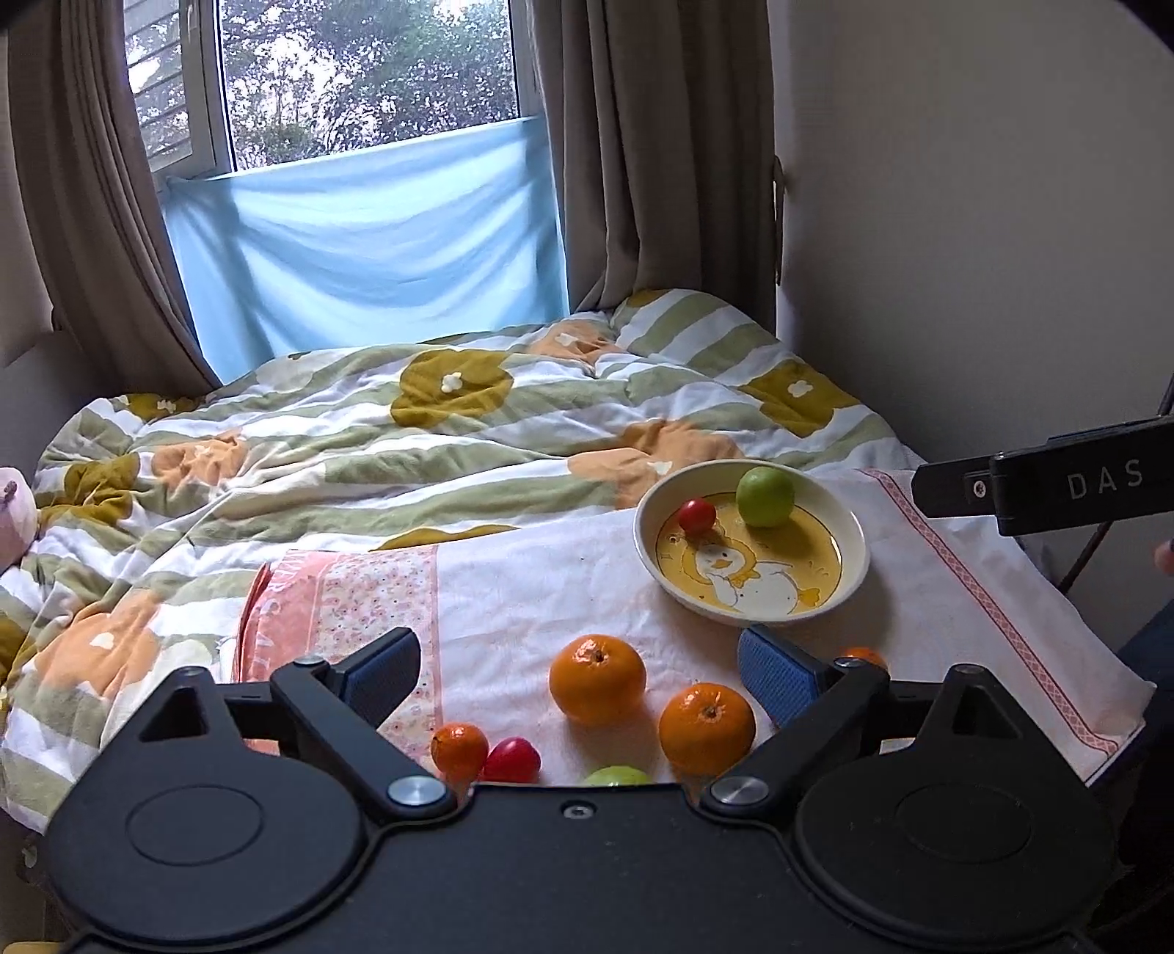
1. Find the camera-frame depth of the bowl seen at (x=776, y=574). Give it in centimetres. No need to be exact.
Estimated at 42 cm.
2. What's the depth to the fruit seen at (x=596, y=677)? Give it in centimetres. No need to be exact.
I'd estimate 32 cm.
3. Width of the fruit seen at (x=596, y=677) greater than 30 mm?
Yes
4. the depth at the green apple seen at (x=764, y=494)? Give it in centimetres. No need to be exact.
Somewhere near 45 cm.
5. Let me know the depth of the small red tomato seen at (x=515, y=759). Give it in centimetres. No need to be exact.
Its depth is about 30 cm.
